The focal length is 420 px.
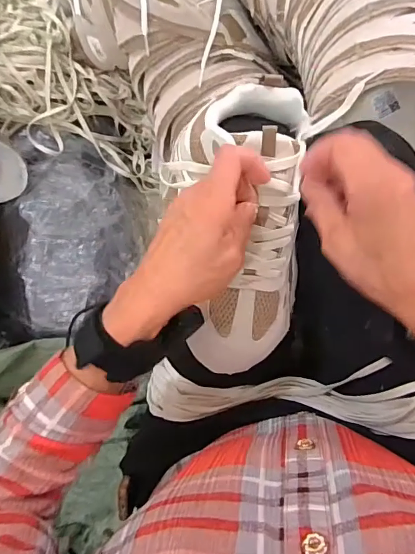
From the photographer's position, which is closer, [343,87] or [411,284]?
[411,284]

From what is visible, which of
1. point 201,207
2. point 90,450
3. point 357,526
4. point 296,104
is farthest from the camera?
point 296,104

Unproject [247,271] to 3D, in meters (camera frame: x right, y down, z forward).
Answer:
(0.036, -0.005, 0.355)

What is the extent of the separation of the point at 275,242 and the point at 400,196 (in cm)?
12.7

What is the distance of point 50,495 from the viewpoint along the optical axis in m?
0.309

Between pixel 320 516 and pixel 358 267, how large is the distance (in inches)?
5.43

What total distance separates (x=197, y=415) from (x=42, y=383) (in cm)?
16.8

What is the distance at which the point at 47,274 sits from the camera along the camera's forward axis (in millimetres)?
718

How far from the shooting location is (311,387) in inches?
15.58

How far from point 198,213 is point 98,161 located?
1.825ft

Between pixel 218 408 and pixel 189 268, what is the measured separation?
191mm

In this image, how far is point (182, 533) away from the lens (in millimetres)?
210

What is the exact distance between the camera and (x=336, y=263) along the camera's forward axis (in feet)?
0.853

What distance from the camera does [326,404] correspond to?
15.23 inches

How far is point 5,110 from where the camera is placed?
74.2cm

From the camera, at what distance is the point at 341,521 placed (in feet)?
0.686

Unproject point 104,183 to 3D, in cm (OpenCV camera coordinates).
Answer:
(-17.3, -16.4, 76.1)

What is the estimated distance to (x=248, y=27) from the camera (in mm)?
467

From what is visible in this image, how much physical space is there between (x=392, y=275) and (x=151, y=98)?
0.386m

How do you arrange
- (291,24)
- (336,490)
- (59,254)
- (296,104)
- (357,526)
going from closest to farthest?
(357,526), (336,490), (296,104), (291,24), (59,254)

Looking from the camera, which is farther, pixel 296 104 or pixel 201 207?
pixel 296 104

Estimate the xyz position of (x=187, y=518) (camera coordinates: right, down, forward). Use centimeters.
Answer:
(-0.8, 12.4, 22.1)

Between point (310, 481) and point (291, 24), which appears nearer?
point (310, 481)
